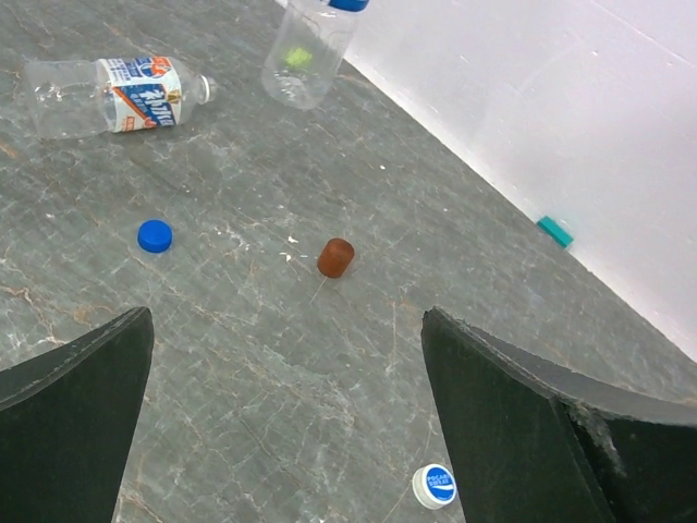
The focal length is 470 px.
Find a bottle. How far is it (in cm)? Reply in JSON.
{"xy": [115, 95], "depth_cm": 45.6}
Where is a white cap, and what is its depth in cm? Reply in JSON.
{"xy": [433, 479], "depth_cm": 35.8}
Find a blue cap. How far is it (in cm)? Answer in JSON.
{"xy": [154, 234], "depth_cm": 42.1}
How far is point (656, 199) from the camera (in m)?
0.568
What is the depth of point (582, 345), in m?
0.526
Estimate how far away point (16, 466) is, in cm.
7.6
